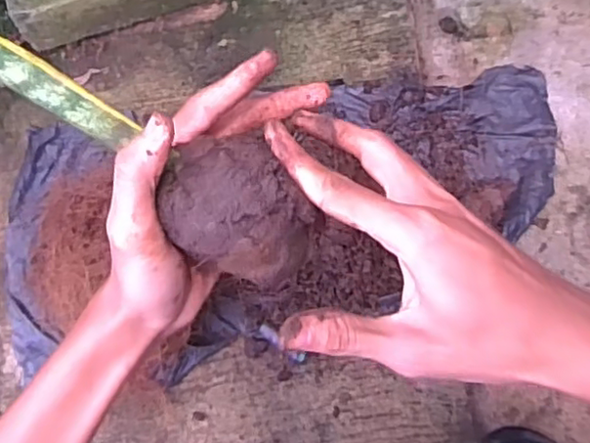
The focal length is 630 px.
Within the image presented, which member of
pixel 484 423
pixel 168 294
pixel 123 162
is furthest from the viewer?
pixel 484 423

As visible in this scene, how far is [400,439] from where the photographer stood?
717mm

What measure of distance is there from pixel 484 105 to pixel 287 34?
26.5 centimetres

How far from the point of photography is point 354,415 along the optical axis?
723 mm

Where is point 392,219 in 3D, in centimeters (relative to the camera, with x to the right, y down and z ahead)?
(4.2, -0.1, 27.1)

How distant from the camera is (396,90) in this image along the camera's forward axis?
0.77m

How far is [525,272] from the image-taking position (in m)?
0.27

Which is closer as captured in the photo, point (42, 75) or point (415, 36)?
point (42, 75)

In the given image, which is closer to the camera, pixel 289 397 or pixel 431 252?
pixel 431 252

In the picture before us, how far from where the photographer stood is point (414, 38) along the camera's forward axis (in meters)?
0.79

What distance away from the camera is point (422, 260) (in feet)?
0.87

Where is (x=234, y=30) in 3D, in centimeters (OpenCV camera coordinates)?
(-7.7, -24.6, 80.1)

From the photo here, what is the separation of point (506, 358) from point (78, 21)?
0.68m

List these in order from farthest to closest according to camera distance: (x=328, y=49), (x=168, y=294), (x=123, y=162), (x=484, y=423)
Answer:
(x=328, y=49) → (x=484, y=423) → (x=168, y=294) → (x=123, y=162)

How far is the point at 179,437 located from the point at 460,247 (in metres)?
0.56

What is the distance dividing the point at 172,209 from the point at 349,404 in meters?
0.50

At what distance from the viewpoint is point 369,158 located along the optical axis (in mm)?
299

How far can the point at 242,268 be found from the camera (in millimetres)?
292

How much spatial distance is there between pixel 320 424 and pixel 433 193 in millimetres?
499

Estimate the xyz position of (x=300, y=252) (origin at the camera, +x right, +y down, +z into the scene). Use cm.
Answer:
(0.3, 1.4, 29.7)

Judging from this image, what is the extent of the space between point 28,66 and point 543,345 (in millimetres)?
240

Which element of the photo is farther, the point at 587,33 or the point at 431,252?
the point at 587,33

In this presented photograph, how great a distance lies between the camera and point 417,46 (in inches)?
31.00
